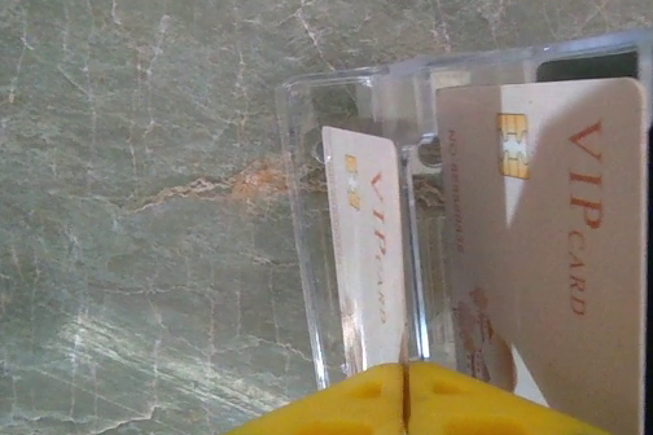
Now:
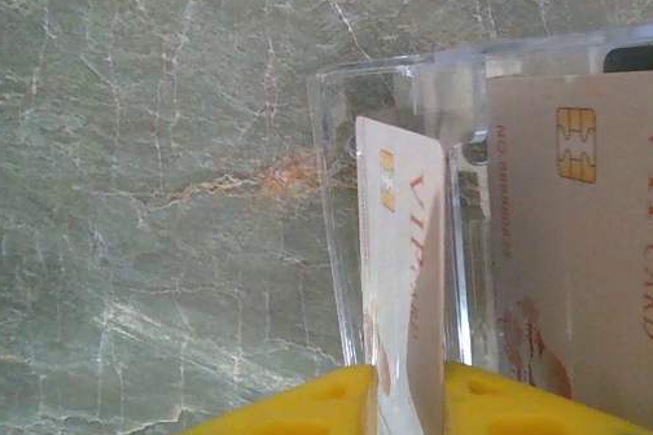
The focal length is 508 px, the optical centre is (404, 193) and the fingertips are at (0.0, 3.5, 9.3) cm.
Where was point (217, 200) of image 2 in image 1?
[190, 203]
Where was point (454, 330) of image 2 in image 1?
[414, 322]
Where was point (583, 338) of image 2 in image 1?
[523, 319]
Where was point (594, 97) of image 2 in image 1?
[525, 104]
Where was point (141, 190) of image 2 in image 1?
[116, 194]
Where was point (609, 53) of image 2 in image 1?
[540, 66]
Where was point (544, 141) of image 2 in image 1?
[487, 143]
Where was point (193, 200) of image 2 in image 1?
[167, 203]
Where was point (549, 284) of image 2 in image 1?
[494, 272]
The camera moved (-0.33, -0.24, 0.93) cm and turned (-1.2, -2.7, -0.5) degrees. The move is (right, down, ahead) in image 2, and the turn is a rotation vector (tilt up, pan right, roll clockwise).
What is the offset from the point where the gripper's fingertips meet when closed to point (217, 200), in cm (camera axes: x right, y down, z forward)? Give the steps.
Same point in image 1: (190, 203)
Lens distortion: small
Without the rotation = (190, 203) rotated by (1.2, 2.7, 0.5) degrees = (218, 191)
Disparity in y = 191 - 200 = -9 px, too small to triangulate
Estimated depth ~ 12.7 cm
Right of the camera = (x - centre x) * depth / focal length = (217 - 404) * 12.7 / 508 = -4.7 cm
Down from the camera = (y - centre y) * depth / focal length = (200 - 193) * 12.7 / 508 = 0.2 cm
From the fingertips = (right, down, depth) - fingertips = (-4.7, 0.2, 12.7) - (0.0, 3.5, 9.3) = (-4.7, -3.3, 3.4) cm
Between the fingers? no
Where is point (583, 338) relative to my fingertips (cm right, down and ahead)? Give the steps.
Same point in image 1: (523, 319)
Lens distortion: small
Without the rotation = (523, 319) rotated by (1.2, 2.7, 0.5) degrees = (547, 310)
Disparity in x = 547 - 583 = -36 px
Pixels from centre = 547 - 404 = 143 px
Depth = (focal length * move right - pixels from centre * move ahead) / disparity = (508 * (-0.33) - 143 * 0.93) / (-36) = (-167.64 - 132.99) / (-36) = -300.63 / (-36) = 8.4 cm
Right of the camera = (x - centre x) * depth / focal length = (583 - 404) * 8.4 / 508 = 3.0 cm
Down from the camera = (y - centre y) * depth / focal length = (338 - 193) * 8.4 / 508 = 2.4 cm
From the fingertips = (right, down, depth) - fingertips = (3.0, 2.4, 8.4) - (0.0, 3.5, 9.3) = (3.0, -1.1, -0.9) cm
Between the fingers? maybe
